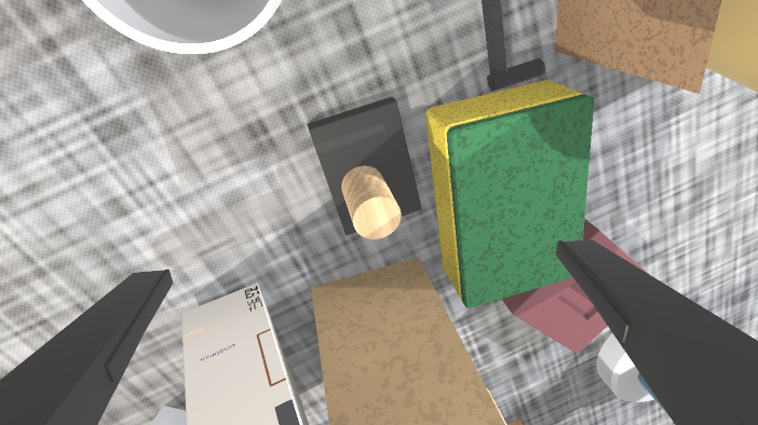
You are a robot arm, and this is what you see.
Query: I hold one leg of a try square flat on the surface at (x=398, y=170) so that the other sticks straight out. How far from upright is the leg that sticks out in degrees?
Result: ~0°.
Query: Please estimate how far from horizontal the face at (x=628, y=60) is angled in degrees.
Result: ~90°.
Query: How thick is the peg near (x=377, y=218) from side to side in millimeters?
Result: ~22 millimetres.
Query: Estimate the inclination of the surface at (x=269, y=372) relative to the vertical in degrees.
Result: ~0°.
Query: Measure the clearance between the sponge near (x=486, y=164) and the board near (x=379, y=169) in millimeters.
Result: ~10 millimetres.
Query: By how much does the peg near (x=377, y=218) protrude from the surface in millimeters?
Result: ~34 millimetres.
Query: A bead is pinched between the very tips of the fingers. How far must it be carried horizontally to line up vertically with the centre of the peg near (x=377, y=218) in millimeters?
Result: ~40 millimetres.
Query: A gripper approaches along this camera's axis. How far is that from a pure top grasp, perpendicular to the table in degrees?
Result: ~34°.
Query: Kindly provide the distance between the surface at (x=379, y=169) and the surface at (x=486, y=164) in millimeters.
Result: ~54 millimetres.
